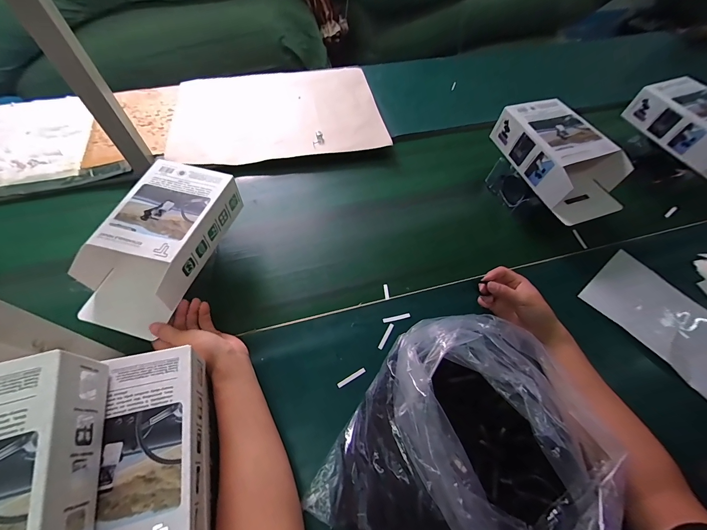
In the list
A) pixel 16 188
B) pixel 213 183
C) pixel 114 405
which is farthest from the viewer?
pixel 16 188

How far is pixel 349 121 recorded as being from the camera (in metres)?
0.728

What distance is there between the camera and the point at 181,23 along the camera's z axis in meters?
1.221

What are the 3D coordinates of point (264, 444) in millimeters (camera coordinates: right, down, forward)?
(-104, 210, 353)

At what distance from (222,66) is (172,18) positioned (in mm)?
224

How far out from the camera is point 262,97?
791 millimetres

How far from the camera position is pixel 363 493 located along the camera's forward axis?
0.341 meters

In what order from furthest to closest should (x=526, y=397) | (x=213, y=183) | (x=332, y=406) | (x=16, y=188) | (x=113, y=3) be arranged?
(x=113, y=3) > (x=16, y=188) > (x=213, y=183) > (x=332, y=406) > (x=526, y=397)

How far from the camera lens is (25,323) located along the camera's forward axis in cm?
28.5

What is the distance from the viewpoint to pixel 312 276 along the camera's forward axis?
54.5 centimetres

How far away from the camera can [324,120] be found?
729 millimetres

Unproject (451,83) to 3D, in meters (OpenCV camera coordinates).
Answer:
(0.284, -0.526, 0.880)

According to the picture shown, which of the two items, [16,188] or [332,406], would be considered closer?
[332,406]

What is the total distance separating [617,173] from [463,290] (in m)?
0.372

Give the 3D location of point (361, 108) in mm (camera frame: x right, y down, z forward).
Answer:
(20, -396, 767)

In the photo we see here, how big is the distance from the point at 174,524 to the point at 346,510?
0.599 feet

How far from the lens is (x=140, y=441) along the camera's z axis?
27.4 centimetres

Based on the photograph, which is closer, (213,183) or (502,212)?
(213,183)

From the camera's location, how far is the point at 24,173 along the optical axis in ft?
2.063

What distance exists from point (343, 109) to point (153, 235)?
0.555 metres

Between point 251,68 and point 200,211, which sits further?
point 251,68

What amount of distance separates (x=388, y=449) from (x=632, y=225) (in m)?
0.838
